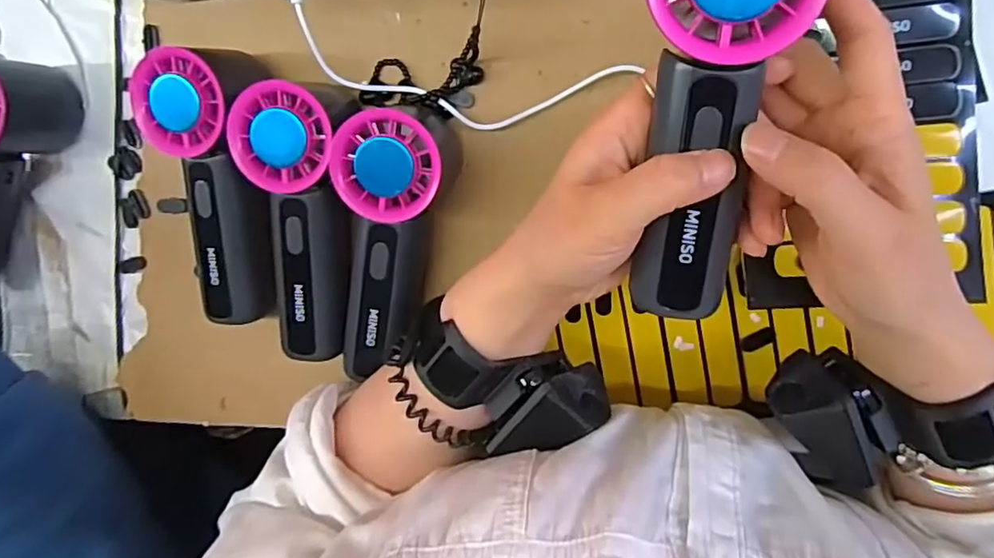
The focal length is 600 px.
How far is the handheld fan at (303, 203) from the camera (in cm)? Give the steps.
Edge pixels: (297, 84), (287, 356)
Actual size ≈ 15.5 cm
Size in the image = sqrt((297 - 287)^2 + (356 - 84)^2) = 272 px
Depth = focal length * actual size / size in the image = 600 * 15.5 / 272 = 34.2 cm
